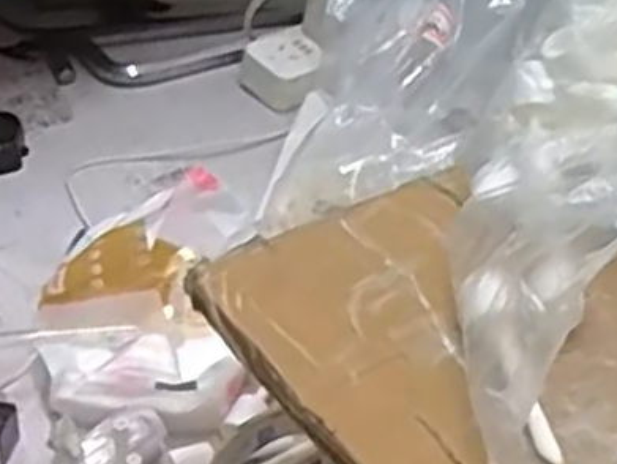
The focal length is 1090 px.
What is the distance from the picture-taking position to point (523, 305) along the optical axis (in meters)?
0.353

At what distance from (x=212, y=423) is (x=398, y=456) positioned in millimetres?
194

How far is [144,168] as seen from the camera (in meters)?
0.727

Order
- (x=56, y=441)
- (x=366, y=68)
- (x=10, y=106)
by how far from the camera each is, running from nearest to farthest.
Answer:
(x=56, y=441)
(x=366, y=68)
(x=10, y=106)

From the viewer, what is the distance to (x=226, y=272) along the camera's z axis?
431mm

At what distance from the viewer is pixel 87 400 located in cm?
53.5

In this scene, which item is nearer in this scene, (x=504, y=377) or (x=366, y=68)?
(x=504, y=377)

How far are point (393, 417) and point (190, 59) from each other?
50.7 cm

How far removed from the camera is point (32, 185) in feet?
2.310

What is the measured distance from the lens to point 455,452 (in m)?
0.365

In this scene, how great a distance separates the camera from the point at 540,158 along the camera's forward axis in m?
0.435

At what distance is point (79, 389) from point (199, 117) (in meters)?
0.284

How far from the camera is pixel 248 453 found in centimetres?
51.5

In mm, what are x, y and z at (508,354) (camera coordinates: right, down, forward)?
(65, 39, 351)

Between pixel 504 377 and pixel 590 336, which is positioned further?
pixel 590 336

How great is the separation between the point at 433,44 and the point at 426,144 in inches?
3.15

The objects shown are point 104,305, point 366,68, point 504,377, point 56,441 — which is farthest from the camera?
point 366,68

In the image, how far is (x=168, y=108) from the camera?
30.74 inches

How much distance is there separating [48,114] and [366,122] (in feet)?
0.852

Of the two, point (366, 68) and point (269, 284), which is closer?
point (269, 284)

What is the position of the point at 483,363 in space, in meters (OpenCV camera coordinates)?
(0.058, 0.044, 0.361)

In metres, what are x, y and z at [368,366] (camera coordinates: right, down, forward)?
(0.022, 0.049, 0.398)

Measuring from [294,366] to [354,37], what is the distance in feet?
0.989
